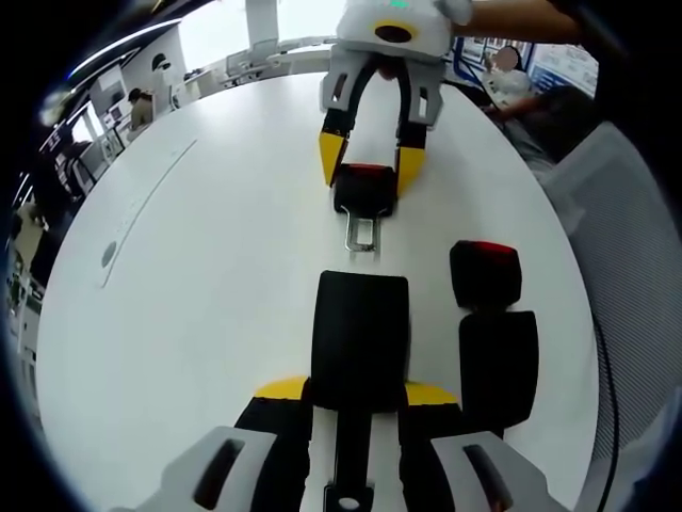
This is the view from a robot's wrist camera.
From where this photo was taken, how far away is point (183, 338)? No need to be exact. It's 13 centimetres away.
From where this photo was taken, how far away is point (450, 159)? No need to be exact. It's 23 centimetres away.
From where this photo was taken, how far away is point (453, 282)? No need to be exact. It's 15 centimetres away.
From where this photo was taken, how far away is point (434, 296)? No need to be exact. It's 15 centimetres away.
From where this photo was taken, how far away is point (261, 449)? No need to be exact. It's 5 centimetres away.
